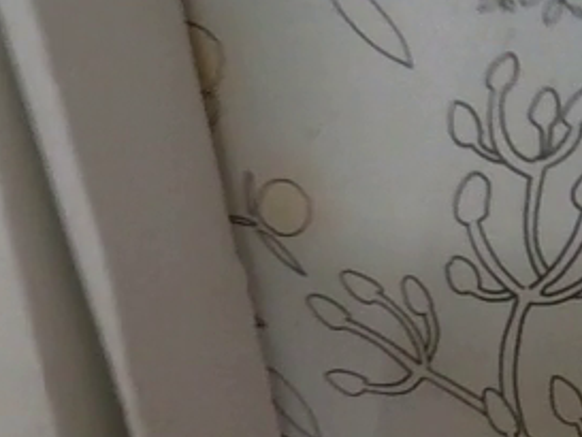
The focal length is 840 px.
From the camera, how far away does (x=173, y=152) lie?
0.091 meters

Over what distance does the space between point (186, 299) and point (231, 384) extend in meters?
0.013

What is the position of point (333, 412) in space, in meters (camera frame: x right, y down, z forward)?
(0.005, 0.024, 0.103)

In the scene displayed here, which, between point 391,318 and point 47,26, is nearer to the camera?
point 47,26

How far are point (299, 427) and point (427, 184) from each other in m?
0.036

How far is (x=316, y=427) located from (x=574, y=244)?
3.9 centimetres

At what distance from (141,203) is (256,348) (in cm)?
2.7

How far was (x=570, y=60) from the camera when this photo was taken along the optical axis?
0.271ft

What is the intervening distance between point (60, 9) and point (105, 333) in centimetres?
3.1

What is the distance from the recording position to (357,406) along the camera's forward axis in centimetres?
10.1

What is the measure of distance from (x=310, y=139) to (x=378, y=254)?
0.049ft

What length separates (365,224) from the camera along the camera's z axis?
0.312 feet

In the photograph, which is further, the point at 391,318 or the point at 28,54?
the point at 391,318

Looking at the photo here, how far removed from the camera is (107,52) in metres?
0.082

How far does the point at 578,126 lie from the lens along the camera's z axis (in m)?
0.084

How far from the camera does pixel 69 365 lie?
79 mm

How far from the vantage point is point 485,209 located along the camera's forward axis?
89mm

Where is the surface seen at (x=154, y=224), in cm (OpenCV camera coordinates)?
(-1.4, 0.1, 8.6)

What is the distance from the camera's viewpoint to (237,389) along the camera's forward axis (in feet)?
0.318

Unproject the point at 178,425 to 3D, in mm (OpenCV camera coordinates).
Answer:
(-12, 22, 86)
